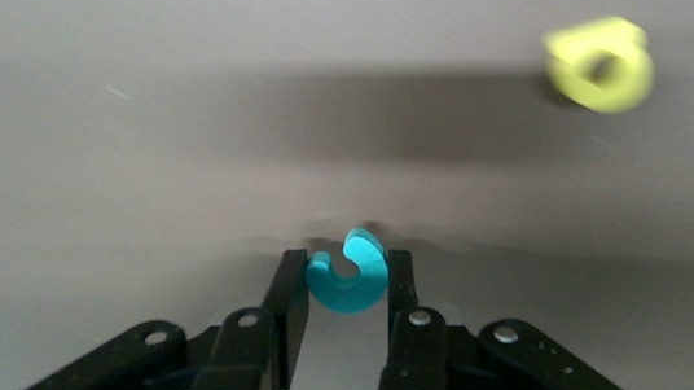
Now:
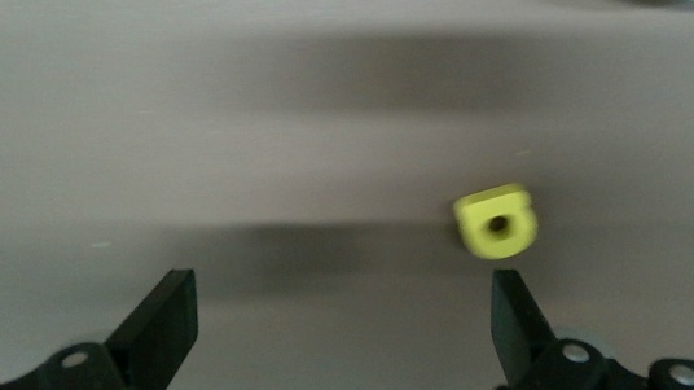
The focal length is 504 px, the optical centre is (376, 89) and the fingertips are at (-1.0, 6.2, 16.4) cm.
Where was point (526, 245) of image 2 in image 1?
[644, 98]
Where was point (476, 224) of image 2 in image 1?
[573, 67]
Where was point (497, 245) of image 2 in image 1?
[607, 96]
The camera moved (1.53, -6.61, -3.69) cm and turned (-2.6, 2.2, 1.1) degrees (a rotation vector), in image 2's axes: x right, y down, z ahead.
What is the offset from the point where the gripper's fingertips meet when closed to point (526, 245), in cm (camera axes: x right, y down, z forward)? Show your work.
In image 1: (644, 98)
Lens distortion: small
With the camera's turn undone = (644, 98) rotated by (2.6, -2.2, -1.1) degrees = (620, 70)
Parallax in y = 70 - 245 = -175 px
Pixels from centre = 70 - 89 = -19 px
Depth = (focal length × move down - pixels from centre × move ahead) / parallax = (504 × (-6.61) - (-19) × (-3.69)) / (-175) = (-3331.44 - 70.11) / (-175) = -3401.55 / (-175) = 19.4 cm
Right of the camera = (x - centre x) × depth / focal length = (526 - 376) × 19.4 / 504 = 5.8 cm
Down from the camera = (y - centre y) × depth / focal length = (245 - 89) × 19.4 / 504 = 6.0 cm
Offset = (right, down, depth) - fingertips = (5.8, 6.0, 19.4) - (-1.0, 6.2, 16.4) = (6.8, -0.2, 3.0) cm
Would the fingertips close on that exact spot? no
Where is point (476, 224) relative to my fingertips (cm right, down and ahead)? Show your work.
In image 1: (573, 67)
Lens distortion: small
With the camera's turn undone = (573, 67) rotated by (2.6, -2.2, -1.1) degrees = (551, 41)
Parallax in y = 41 - 224 = -183 px
Pixels from centre = 41 - 89 = -48 px
Depth = (focal length × move down - pixels from centre × move ahead) / parallax = (504 × (-6.61) - (-48) × (-3.69)) / (-183) = (-3331.44 - 177.12) / (-183) = -3508.56 / (-183) = 19.2 cm
Right of the camera = (x - centre x) × depth / focal length = (476 - 376) × 19.2 / 504 = 3.8 cm
Down from the camera = (y - centre y) × depth / focal length = (224 - 89) × 19.2 / 504 = 5.1 cm
Offset = (right, down, depth) - fingertips = (3.8, 5.1, 19.2) - (-1.0, 6.2, 16.4) = (4.8, -1.1, 2.8) cm
Would the fingertips close on that exact spot? no
